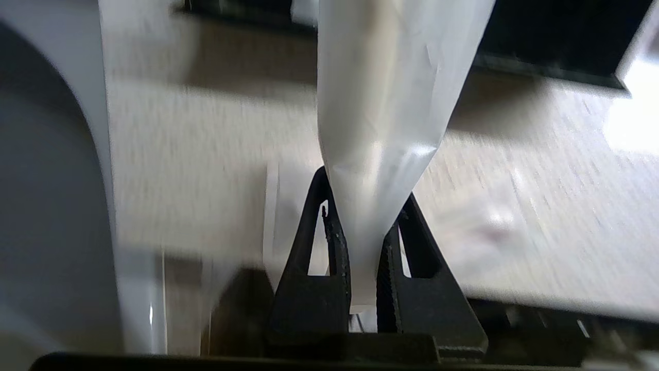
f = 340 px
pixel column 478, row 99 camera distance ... 8.3 inches
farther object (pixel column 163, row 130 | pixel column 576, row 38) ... pixel column 163, row 130
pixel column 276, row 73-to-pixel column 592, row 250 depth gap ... 1.7 inches
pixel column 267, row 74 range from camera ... 8.1 inches
